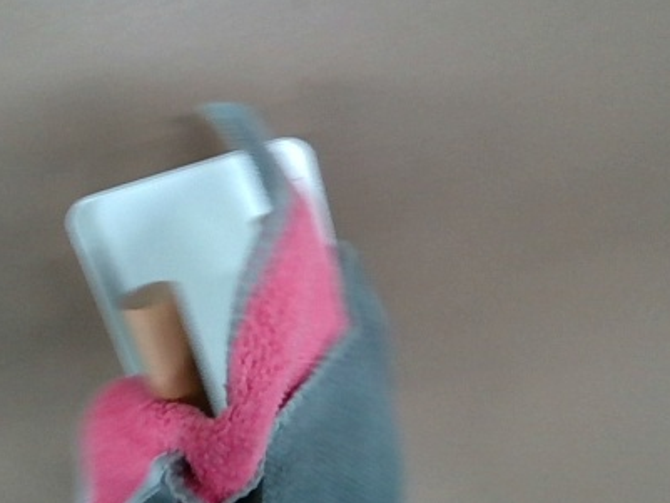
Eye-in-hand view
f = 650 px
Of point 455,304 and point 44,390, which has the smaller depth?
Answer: point 44,390
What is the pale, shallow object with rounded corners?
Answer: A white tray
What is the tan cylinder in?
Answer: The tan cylinder is in the tray.
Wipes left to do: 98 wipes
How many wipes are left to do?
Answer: There are 98 wipes left to do.
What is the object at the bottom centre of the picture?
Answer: It is a pink and grey cloth.
